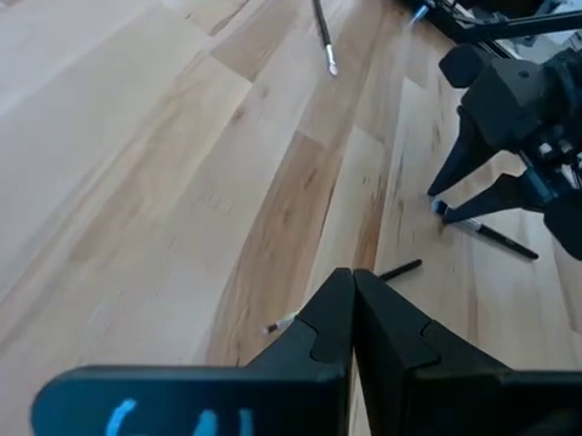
### Relative to the camera, is pixel column 427, row 214 farther off than pixel column 93, row 193?
Yes.

### Where along the depth axis is pixel column 256, row 231, counting from the camera?
23.7 centimeters.

### For the log: distance between pixel column 307, row 99 and pixel column 384, row 366?
28.6 centimeters.

### depth check: pixel column 384, row 366 vs pixel column 307, row 99, which is farther
Pixel column 307, row 99.

### More than 12 centimeters between the camera and pixel column 272, row 162?
Yes.

### So how far away from us is pixel column 376, row 316 in this picture?
7.6 centimeters.

